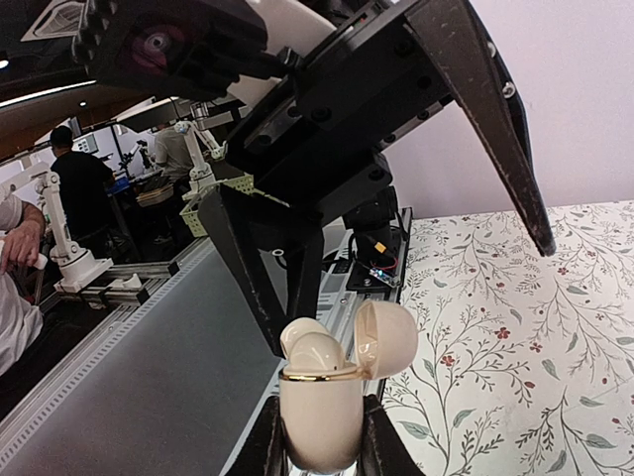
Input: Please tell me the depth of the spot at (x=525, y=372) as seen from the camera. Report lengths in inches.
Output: 11.2 in
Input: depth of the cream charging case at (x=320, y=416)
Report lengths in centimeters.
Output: 6.9 cm
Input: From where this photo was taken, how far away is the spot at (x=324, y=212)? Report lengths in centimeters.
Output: 17.4 cm
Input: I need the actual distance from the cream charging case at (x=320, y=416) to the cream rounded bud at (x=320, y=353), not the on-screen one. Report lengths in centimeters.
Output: 1.7 cm
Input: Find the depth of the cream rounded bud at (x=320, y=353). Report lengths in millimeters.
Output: 81 mm
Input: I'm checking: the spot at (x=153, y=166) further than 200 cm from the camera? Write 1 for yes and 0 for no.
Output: 1
